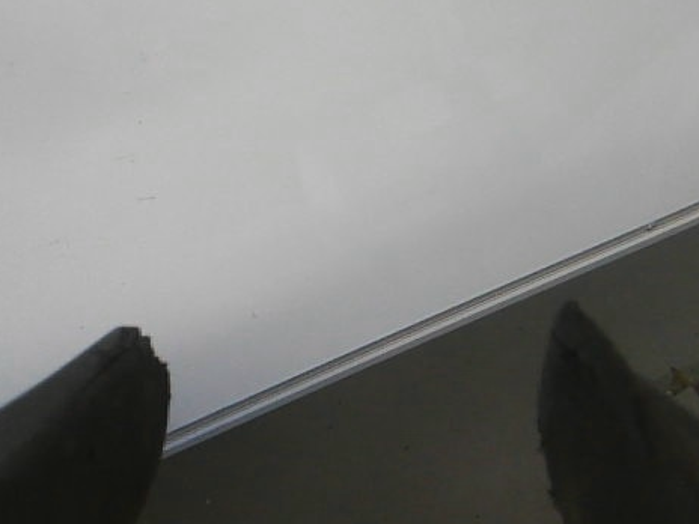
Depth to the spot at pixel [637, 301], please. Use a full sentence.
Seen from the camera, the spot at pixel [637, 301] lies at a depth of 1145 millimetres.

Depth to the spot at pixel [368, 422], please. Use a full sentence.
Seen from the camera, the spot at pixel [368, 422] lies at a depth of 1139 millimetres.

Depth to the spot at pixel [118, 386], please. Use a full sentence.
Seen from the camera, the spot at pixel [118, 386] lies at a depth of 100 millimetres.

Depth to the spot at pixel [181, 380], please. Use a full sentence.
Seen from the camera, the spot at pixel [181, 380] lies at a depth of 424 millimetres.

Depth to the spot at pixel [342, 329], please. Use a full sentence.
Seen from the camera, the spot at pixel [342, 329] lies at a depth of 438 millimetres.

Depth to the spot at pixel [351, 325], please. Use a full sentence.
Seen from the camera, the spot at pixel [351, 325] lies at a depth of 440 millimetres.

